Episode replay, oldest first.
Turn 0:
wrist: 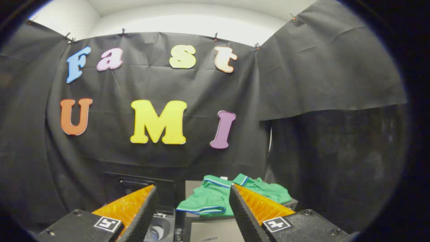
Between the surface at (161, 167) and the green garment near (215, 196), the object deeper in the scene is the surface at (161, 167).
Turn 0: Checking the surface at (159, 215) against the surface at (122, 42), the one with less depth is the surface at (159, 215).
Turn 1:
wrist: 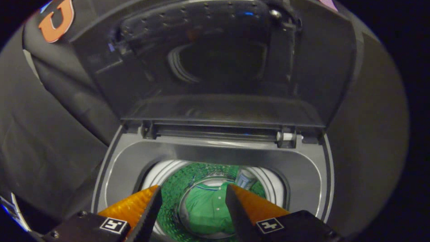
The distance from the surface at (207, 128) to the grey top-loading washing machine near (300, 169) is 17.5 cm.
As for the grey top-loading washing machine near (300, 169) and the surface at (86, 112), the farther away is the surface at (86, 112).
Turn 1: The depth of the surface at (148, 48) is 14.8 cm.
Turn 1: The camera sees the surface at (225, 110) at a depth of 22.0 cm.
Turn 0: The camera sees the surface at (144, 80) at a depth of 88.1 cm.
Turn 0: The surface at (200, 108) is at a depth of 98.1 cm.
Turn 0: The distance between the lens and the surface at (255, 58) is 120.5 cm.
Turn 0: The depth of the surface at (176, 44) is 98.3 cm.
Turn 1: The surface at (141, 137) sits 25.7 cm from the camera.
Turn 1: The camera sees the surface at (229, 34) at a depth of 13.1 cm.
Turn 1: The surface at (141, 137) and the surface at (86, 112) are 73.5 cm apart.
